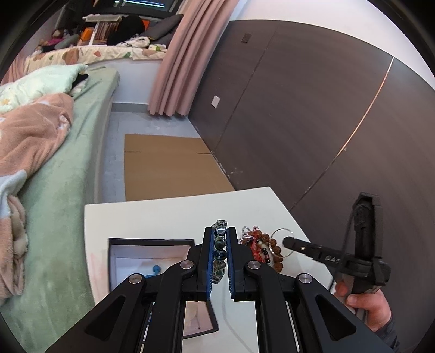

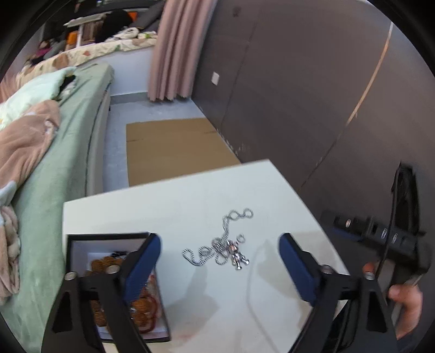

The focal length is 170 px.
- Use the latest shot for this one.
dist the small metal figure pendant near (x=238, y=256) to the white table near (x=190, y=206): 10.7 centimeters
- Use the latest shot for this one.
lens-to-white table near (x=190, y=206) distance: 26.2 centimeters
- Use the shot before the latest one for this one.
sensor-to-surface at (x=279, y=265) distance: 27.0 centimeters
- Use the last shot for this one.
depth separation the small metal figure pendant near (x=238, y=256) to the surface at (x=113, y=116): 88.9 centimeters
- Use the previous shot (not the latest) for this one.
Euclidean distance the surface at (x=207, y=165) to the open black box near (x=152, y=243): 106.8 centimeters
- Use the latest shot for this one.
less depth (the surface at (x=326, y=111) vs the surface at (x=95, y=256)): the surface at (x=95, y=256)
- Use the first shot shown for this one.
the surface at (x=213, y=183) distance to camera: 109.8 centimeters
